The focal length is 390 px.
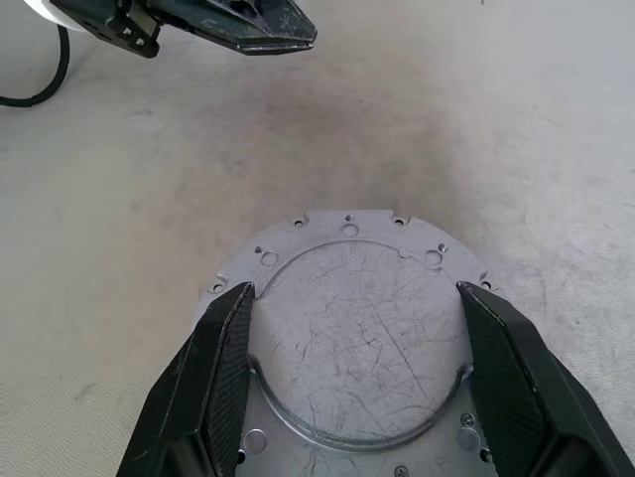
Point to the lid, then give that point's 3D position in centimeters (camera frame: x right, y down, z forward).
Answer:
[349, 329], at (1.0, 2.4, 10.1)

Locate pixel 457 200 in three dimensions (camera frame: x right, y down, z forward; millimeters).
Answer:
(63, -16, 168)

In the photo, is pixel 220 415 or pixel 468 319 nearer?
pixel 220 415

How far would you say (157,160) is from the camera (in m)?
0.209

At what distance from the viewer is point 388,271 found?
0.111 m

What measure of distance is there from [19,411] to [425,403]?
13.4 cm

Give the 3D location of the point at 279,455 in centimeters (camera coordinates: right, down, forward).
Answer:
(-0.7, 4.8, 8.5)

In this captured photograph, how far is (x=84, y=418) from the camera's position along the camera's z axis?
128 millimetres

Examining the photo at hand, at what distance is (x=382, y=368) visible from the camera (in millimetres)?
95

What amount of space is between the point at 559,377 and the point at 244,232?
0.426ft

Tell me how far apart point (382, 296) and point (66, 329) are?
12.3 centimetres

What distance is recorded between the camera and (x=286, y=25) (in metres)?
0.148

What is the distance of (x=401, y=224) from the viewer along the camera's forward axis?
12.5 cm

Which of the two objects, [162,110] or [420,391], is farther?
[162,110]

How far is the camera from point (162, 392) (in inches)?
2.73

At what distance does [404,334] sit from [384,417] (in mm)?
21

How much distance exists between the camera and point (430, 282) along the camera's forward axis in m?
0.108

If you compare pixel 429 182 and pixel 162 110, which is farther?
pixel 162 110
